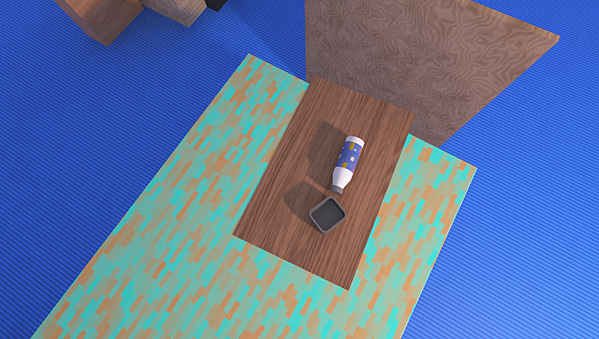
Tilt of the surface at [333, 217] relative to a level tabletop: 0°
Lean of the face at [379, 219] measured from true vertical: 88°
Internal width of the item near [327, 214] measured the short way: 2 inches
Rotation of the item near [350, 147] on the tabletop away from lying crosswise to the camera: 68°
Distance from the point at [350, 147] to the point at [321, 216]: 7 inches
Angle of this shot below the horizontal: 72°
